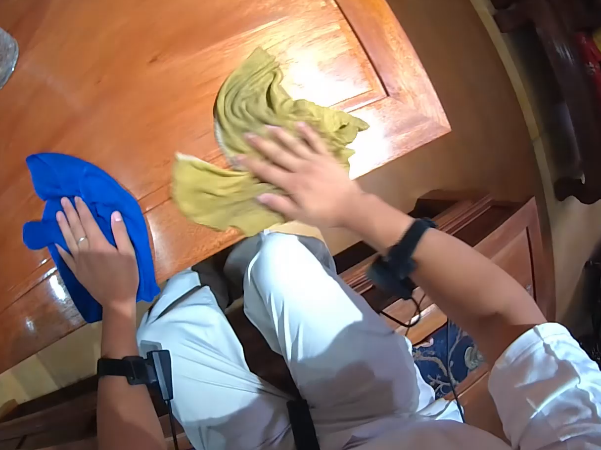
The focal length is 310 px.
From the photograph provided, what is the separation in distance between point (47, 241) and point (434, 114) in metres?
0.641

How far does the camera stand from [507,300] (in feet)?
0.825

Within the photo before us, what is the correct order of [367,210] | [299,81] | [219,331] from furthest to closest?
[219,331], [299,81], [367,210]

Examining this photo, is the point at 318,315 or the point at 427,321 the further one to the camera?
the point at 427,321

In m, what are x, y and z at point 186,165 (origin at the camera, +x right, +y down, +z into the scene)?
(-0.150, -0.078, 0.377)

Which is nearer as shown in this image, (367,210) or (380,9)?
(367,210)

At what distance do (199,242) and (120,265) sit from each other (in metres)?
0.113

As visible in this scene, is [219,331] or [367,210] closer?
[367,210]

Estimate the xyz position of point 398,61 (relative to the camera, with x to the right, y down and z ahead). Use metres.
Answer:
(0.162, -0.270, 0.430)

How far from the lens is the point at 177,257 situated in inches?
15.29

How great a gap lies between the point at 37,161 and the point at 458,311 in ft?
1.950

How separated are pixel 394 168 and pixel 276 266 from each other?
0.762 meters

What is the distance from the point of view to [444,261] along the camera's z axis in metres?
0.300

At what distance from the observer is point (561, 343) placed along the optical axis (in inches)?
7.00

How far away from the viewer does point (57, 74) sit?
311mm

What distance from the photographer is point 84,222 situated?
1.088ft

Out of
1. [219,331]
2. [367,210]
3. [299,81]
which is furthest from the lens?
[219,331]

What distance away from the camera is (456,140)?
3.599ft

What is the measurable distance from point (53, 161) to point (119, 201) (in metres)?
0.131

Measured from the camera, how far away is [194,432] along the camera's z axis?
0.376 m

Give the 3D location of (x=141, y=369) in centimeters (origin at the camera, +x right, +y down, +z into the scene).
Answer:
(-19.3, 17.6, 30.3)

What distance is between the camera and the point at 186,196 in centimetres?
38.0

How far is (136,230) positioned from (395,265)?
1.095ft
